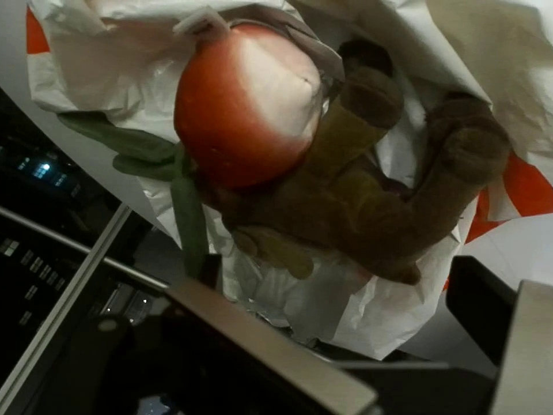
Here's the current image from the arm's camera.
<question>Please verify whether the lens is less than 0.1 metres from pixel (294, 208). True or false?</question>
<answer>False.</answer>
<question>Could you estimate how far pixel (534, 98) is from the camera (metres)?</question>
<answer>0.173 metres.</answer>
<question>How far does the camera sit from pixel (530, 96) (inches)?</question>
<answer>6.9 inches.</answer>
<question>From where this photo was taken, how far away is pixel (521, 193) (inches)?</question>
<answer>8.5 inches.</answer>
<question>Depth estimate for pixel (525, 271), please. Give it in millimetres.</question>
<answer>362 millimetres.</answer>
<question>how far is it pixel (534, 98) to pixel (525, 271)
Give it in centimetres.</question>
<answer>23.6 centimetres.</answer>
